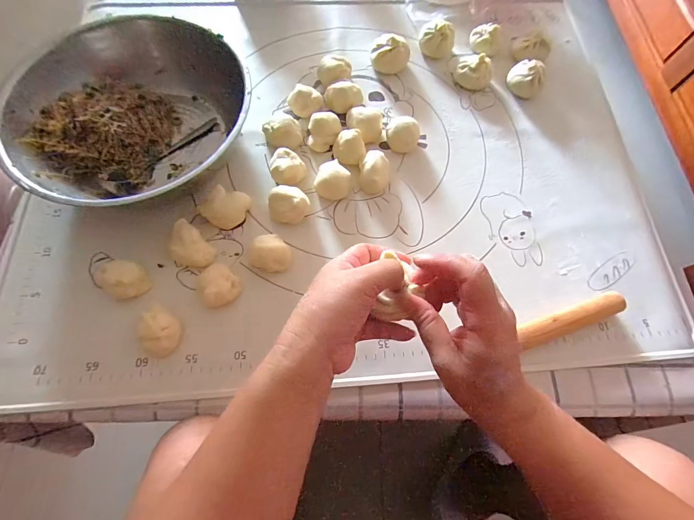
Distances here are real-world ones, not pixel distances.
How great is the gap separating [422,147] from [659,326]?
0.349 metres

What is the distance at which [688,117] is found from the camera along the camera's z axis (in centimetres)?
88.1

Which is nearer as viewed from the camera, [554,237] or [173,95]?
[554,237]

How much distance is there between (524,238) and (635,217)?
0.512 feet

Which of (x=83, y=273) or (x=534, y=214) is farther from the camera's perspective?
(x=534, y=214)

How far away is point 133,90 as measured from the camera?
42.2cm

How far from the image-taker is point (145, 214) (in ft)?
1.267

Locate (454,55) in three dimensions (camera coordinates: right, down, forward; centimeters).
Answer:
(16.8, -31.8, 50.8)

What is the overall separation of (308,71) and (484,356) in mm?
476

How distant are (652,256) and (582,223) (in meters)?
0.090

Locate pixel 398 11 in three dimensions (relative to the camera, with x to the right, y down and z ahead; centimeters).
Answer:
(8.4, -41.0, 53.8)

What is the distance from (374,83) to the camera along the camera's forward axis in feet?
1.582

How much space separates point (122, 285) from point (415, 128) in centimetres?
38.9

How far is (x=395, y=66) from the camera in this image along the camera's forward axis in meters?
0.477

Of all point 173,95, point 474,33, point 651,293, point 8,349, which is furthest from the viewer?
point 474,33

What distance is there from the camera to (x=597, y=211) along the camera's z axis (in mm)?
416

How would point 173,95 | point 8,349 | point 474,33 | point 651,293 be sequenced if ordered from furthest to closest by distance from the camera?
point 474,33, point 173,95, point 651,293, point 8,349

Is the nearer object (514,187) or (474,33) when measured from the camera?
(514,187)

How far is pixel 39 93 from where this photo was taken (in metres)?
0.386

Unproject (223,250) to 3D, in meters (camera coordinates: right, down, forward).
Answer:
(-0.145, -0.011, 0.384)

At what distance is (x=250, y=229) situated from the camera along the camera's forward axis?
1.295 feet

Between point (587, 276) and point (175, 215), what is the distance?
1.632 ft

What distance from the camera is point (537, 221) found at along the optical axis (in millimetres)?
410
